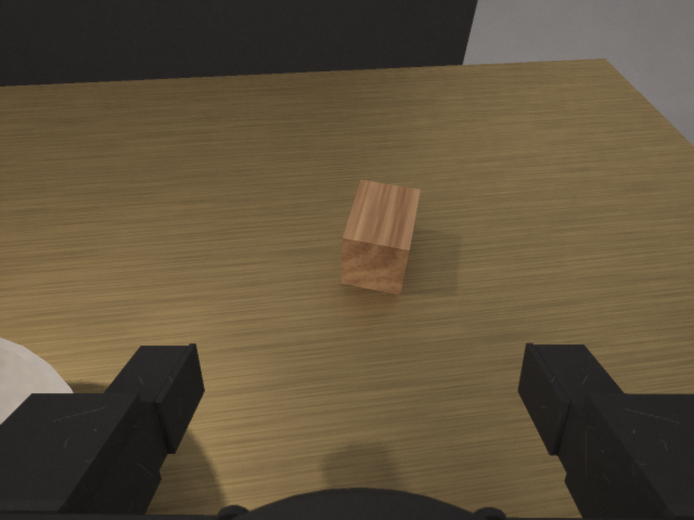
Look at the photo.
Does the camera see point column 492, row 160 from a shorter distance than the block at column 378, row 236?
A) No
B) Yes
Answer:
A
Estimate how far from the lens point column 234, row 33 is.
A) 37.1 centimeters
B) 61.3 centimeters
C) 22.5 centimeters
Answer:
B
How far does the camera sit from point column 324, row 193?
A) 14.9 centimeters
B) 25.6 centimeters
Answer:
B
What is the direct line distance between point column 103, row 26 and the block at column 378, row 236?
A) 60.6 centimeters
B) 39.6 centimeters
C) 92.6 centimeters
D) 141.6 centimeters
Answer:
A
